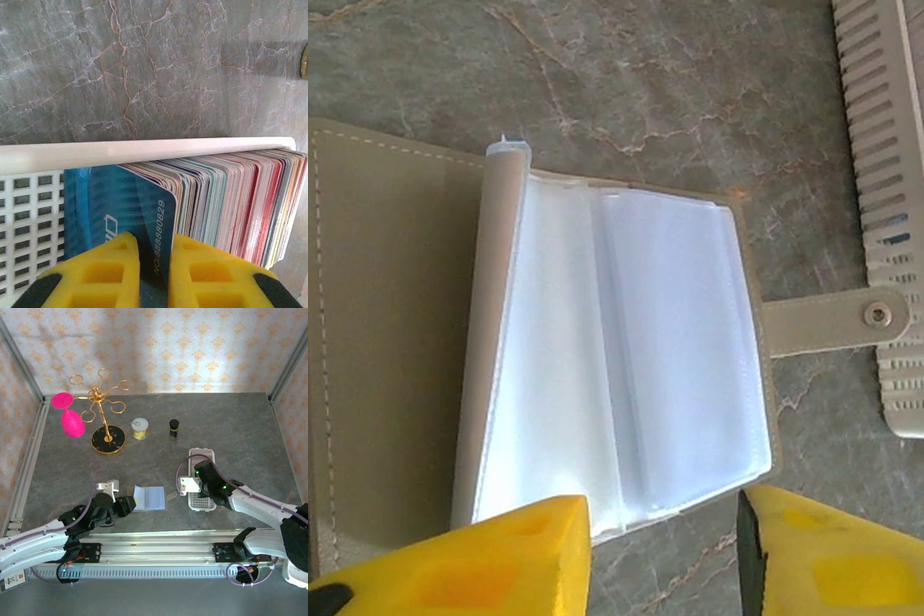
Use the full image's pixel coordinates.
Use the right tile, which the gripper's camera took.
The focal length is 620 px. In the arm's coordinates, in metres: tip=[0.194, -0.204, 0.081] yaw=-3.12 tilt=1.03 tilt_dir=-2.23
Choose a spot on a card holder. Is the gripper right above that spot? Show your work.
Card holder: pixel (619, 339)
Where the gripper would land: (468, 506)
Gap right in the picture ≈ 0.045 m
Gap up in the picture ≈ 0.044 m
Picture right, in the arm's axes = (cos(yaw), sin(yaw)) = (cos(-3.12), sin(-3.12)) = (-1.000, -0.022)
Picture up, in the arm's axes = (-sin(yaw), cos(yaw)) = (0.022, -1.000)
Move = gap right × picture right + gap up × picture up = 0.045 × (-1.000, -0.022) + 0.044 × (0.022, -1.000) = (-0.044, -0.045) m
New position = tip + move = (0.194, -0.204) + (-0.044, -0.045) = (0.150, -0.249) m
Length of the move = √((-0.044)² + (-0.045)²) = 0.063 m
Lined up (within 0.02 m)? 0.063 ≥ 0.02, so no
